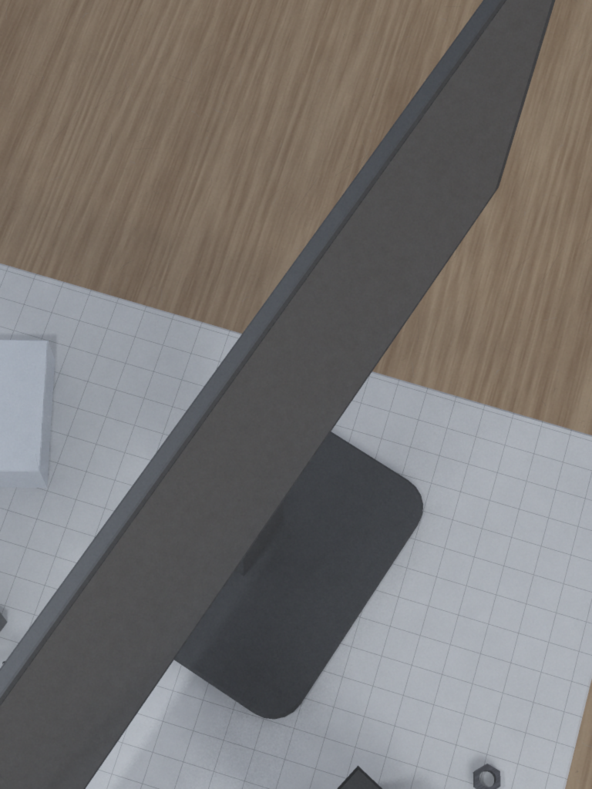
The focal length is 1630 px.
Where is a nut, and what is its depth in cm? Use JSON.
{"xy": [490, 770], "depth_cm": 122.0}
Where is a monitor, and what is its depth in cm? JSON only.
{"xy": [269, 447], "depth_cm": 98.5}
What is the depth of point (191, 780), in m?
1.223
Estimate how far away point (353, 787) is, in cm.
107.0
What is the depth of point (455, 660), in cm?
125.7
